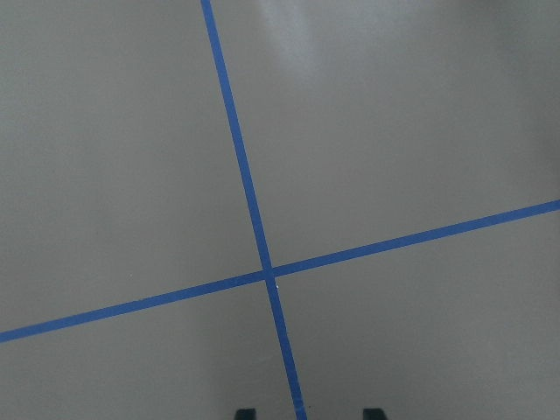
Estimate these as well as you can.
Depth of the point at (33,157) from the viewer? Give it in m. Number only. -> 0.433
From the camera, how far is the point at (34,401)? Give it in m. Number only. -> 0.410
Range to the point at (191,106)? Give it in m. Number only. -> 0.439
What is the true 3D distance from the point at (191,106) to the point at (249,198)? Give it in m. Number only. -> 0.119
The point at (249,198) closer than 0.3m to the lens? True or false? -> False.
